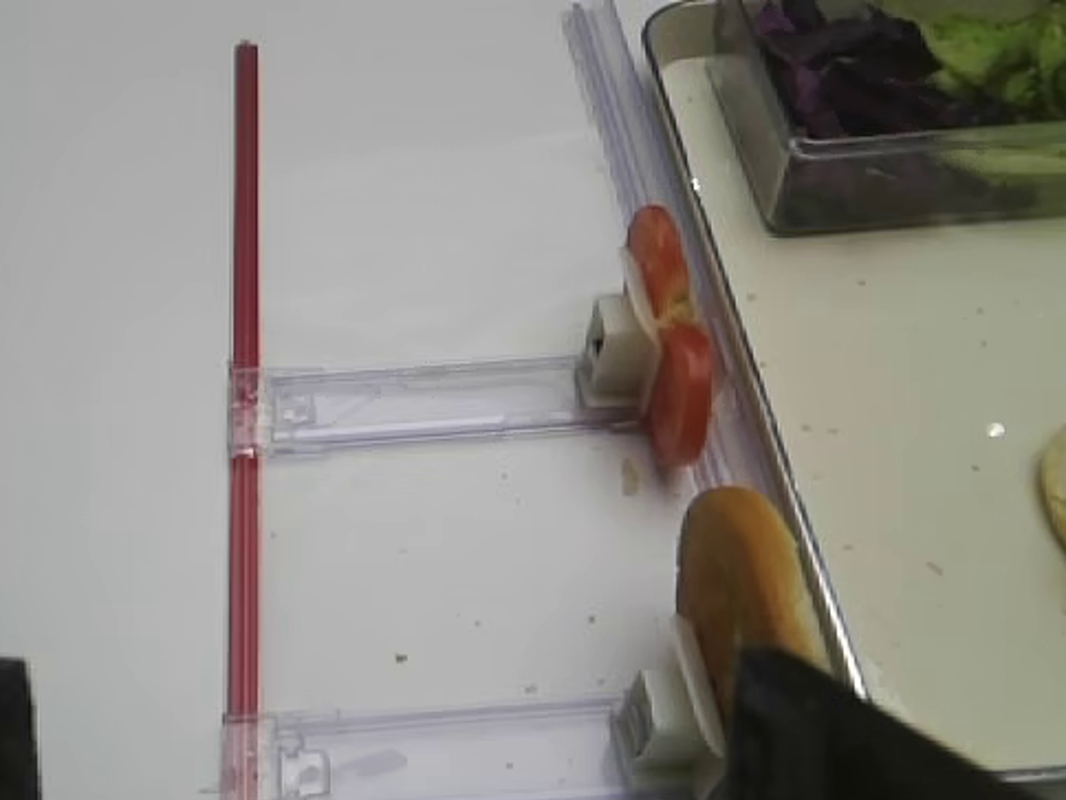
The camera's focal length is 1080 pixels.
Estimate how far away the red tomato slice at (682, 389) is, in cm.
35.5
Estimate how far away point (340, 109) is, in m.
0.504
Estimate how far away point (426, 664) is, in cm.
35.1
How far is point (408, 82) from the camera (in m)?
0.512
